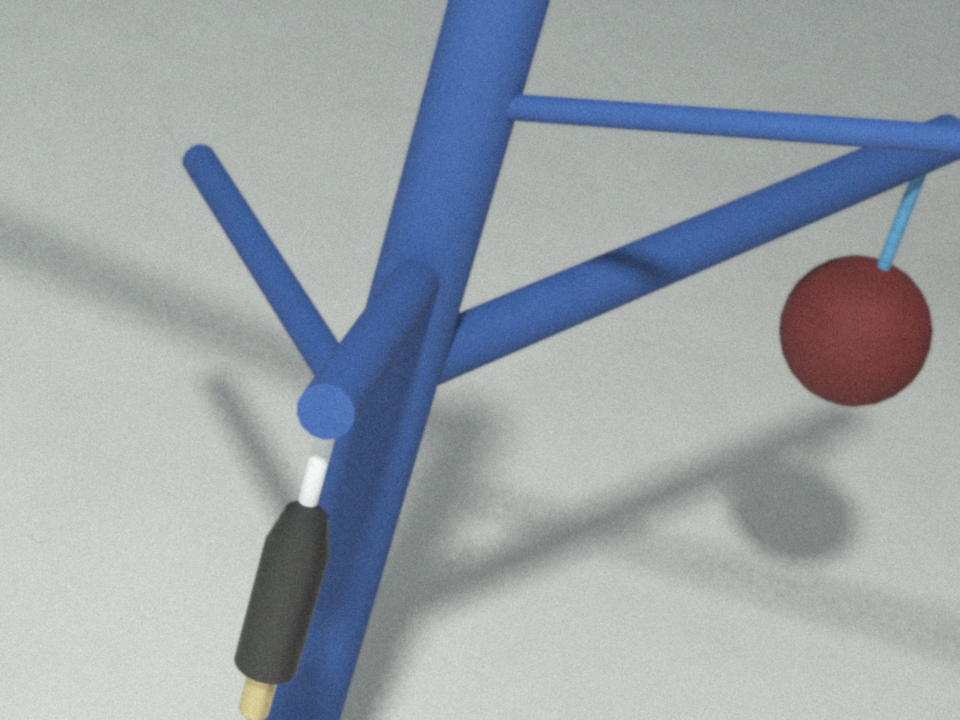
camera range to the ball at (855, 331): 21.9in.
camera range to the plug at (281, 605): 14.5in.
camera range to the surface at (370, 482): 17.7in.
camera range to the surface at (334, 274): 34.5in.
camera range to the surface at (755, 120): 15.5in.
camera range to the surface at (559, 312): 18.4in.
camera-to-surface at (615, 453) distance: 31.8in.
